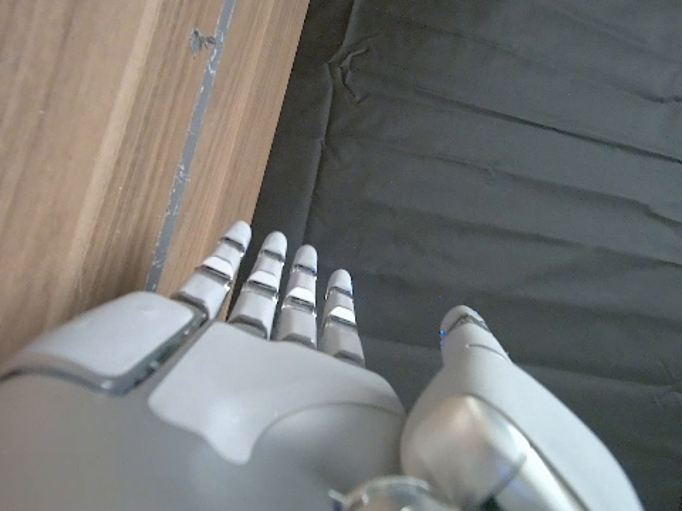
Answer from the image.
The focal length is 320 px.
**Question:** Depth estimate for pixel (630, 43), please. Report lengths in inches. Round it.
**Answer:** 23 inches.

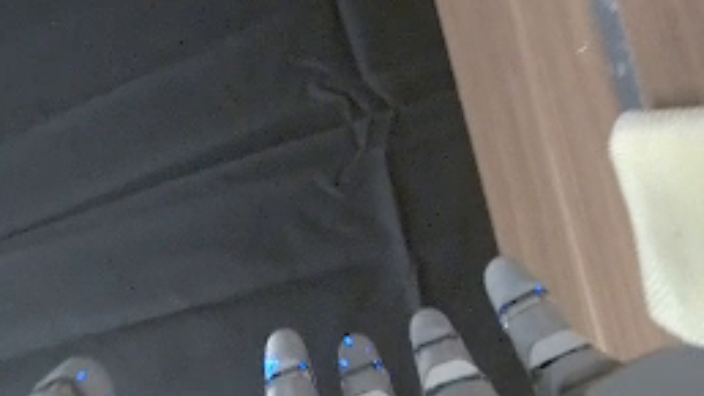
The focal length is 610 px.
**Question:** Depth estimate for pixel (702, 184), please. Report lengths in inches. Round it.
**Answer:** 7 inches.

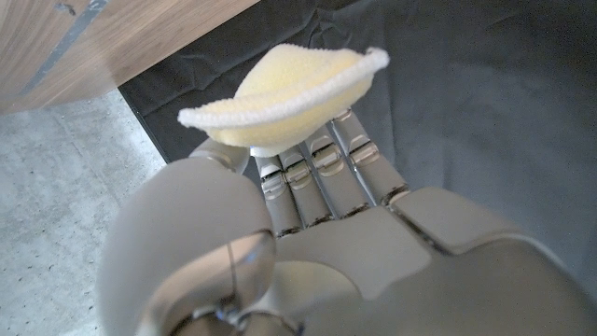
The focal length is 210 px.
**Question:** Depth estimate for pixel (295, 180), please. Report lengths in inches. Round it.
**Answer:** 4 inches.

